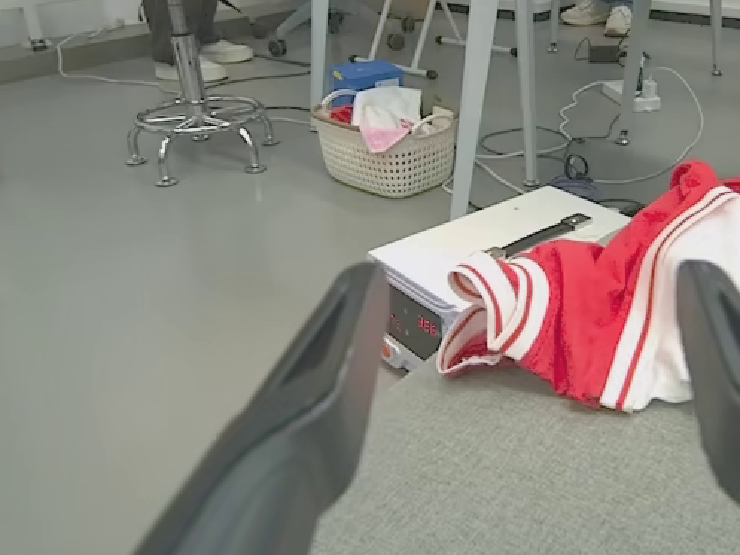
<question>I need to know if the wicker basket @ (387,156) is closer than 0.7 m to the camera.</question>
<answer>Nope</answer>
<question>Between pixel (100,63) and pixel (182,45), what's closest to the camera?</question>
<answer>Pixel (182,45)</answer>
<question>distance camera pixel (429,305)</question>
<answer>0.86 m</answer>
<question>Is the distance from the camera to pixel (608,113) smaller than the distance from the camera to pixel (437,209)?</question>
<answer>Nope</answer>
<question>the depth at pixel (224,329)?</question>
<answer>1.18 m</answer>
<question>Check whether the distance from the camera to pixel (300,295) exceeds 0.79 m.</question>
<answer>Yep</answer>
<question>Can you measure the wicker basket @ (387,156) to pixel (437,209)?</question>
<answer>0.14 m</answer>
